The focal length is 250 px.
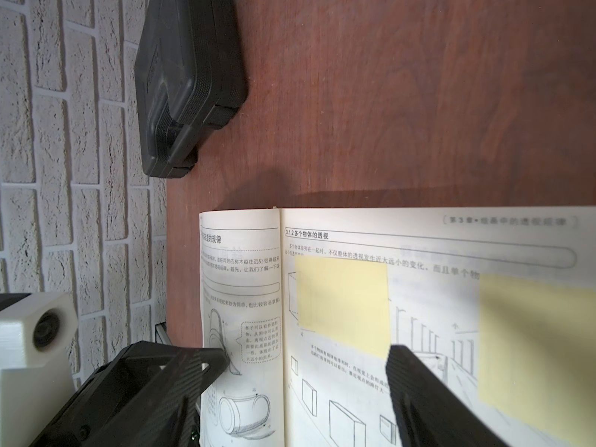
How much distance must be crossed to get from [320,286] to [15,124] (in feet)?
1.97

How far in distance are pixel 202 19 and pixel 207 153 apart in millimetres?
150

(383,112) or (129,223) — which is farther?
(129,223)

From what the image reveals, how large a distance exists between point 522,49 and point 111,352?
78.3 centimetres

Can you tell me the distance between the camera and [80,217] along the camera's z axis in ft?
1.65

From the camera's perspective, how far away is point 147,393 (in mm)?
70

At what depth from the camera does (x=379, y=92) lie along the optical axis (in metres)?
0.16

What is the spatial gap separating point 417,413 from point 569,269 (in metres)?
0.07

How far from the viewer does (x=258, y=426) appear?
0.20 metres

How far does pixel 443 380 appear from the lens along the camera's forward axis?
0.12 m

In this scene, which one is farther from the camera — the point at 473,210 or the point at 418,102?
the point at 418,102

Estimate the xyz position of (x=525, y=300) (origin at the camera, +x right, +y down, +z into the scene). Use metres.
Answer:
(0.090, 0.028, 0.101)

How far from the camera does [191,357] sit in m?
0.09

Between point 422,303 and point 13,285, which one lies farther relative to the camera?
point 13,285

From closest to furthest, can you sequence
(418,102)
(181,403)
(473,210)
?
(181,403), (473,210), (418,102)

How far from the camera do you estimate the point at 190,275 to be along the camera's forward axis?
43.3cm

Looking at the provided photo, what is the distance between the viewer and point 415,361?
8.8 cm

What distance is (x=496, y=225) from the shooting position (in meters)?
0.11

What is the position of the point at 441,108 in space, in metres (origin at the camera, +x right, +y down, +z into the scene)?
(0.075, -0.056, 0.131)

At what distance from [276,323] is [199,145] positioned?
0.28m

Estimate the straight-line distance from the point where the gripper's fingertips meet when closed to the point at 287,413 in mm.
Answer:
160

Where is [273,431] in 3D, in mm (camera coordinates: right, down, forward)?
(-20, 158, 207)

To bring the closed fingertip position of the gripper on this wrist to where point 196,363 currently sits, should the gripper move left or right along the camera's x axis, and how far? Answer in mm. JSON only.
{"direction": "left", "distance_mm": 35}

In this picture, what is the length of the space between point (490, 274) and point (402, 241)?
40 mm

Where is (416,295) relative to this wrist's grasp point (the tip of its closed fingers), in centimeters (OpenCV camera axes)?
(6.2, -1.4, 3.6)

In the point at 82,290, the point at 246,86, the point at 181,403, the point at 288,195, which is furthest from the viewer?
the point at 82,290

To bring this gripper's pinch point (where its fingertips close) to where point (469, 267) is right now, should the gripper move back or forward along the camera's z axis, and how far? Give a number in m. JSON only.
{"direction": "forward", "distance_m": 0.019}
